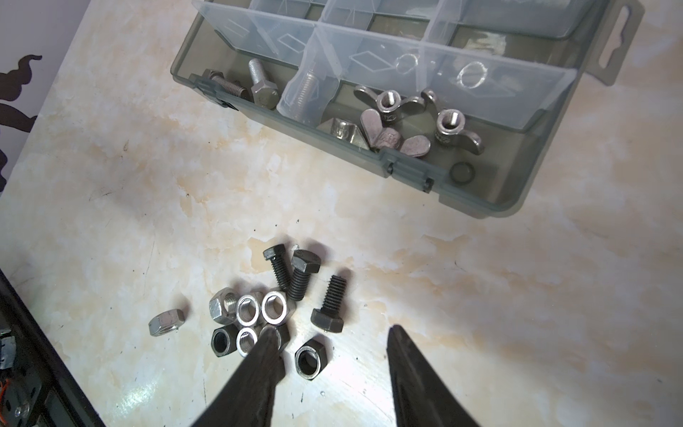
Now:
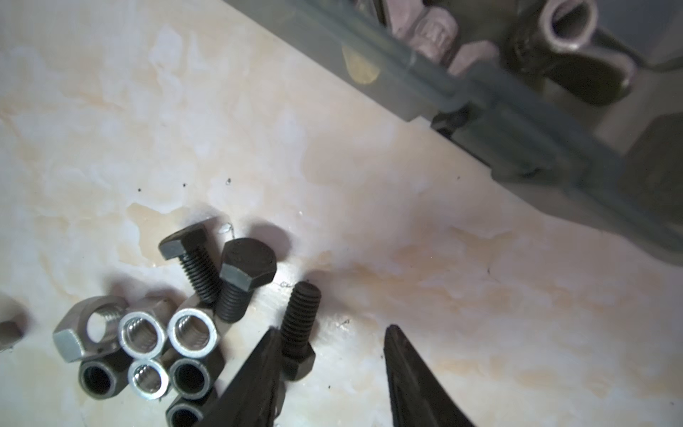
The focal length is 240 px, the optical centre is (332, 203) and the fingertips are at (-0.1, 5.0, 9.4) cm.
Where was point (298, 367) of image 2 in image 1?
[332, 320]
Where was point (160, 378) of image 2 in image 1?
[253, 341]
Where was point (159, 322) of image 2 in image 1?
[257, 302]
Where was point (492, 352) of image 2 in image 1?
[472, 328]
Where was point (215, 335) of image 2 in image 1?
[286, 309]
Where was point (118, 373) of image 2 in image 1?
[232, 338]
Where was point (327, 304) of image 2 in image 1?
[352, 292]
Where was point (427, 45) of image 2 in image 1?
[384, 142]
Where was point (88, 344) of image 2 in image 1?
[223, 310]
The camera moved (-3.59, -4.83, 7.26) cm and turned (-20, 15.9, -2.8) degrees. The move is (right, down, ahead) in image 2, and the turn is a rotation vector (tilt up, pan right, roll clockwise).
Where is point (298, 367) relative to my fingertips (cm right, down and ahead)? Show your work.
In image 1: (332, 320)
Lens distortion: small
With the camera's turn undone = (332, 320) rotated by (20, -15.9, 2.8) degrees = (263, 229)
Shift in y = 229 − 367 = -138 px
Pixels from centre = 229 − 203 = 26 px
Depth = (focal length × move down − pixels from centre × move ahead) / shift = (240 × (-4.83) − 26 × 7.26) / (-138) = (-1159.2 − 188.76) / (-138) = -1347.96 / (-138) = 9.8 cm
Right of the camera ≈ -1.4 cm
Down from the camera ≈ 6.3 cm
From the fingertips = (right, down, depth) − fingertips = (-1.4, 6.3, 9.8) − (-0.1, 5.0, 9.4) = (-1.3, 1.3, 0.4) cm
Between the fingers? maybe
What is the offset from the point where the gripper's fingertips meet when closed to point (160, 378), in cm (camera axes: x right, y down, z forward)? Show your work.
In image 1: (253, 341)
Lens distortion: small
With the camera's turn undone = (253, 341) rotated by (20, -15.9, 2.8) degrees = (181, 250)
Shift in y = 250 − 378 = -128 px
Pixels from centre = 250 − 203 = 47 px
Depth = (focal length × move down − pixels from centre × move ahead) / shift = (240 × (-4.83) − 47 × 7.26) / (-128) = (-1159.2 − 341.22) / (-128) = -1500.42 / (-128) = 11.7 cm
Right of the camera ≈ -8.4 cm
Down from the camera ≈ 8.0 cm
From the fingertips = (right, down, depth) − fingertips = (-8.4, 8.0, 11.7) − (-0.1, 5.0, 9.4) = (-8.3, 3.0, 2.3) cm
Between the fingers? no
